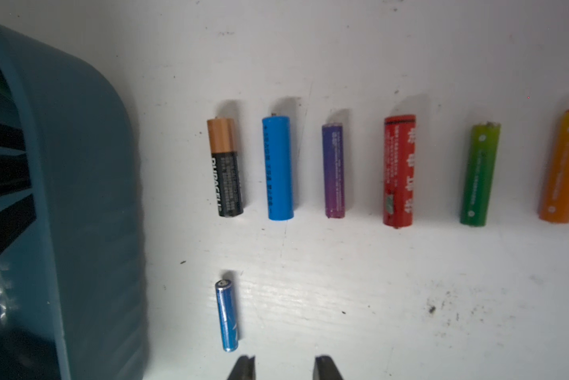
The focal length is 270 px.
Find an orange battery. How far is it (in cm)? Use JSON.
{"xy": [566, 167], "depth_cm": 11.1}
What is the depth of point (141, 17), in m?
0.142
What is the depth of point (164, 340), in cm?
19.3
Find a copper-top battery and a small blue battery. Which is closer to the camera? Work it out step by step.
Copper-top battery: at (224, 167), depth ≈ 13.9 cm
Small blue battery: at (226, 316), depth ≈ 16.6 cm
Comparison: 13.9 < 16.6
Closer: copper-top battery
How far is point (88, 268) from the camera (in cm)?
13.4
